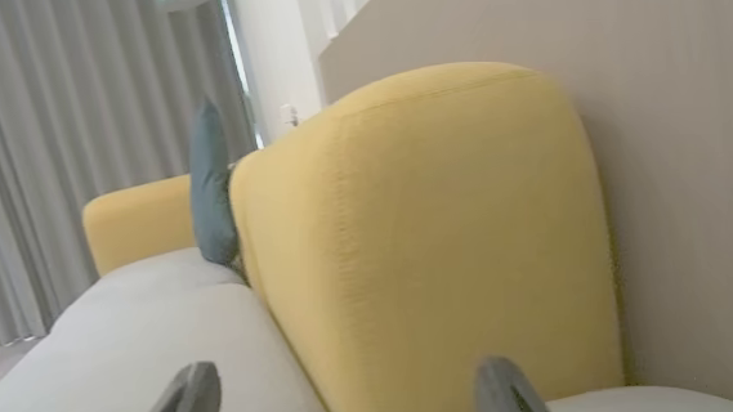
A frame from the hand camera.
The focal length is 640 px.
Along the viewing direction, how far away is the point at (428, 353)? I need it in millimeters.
617 millimeters
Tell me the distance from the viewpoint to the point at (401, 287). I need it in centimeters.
61.2 centimeters
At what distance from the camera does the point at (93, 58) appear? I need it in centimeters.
361.9 centimeters
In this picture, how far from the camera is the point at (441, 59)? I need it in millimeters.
1076 millimeters
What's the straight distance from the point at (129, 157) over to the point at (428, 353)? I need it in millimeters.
3380 millimeters
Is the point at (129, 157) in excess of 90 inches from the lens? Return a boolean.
true
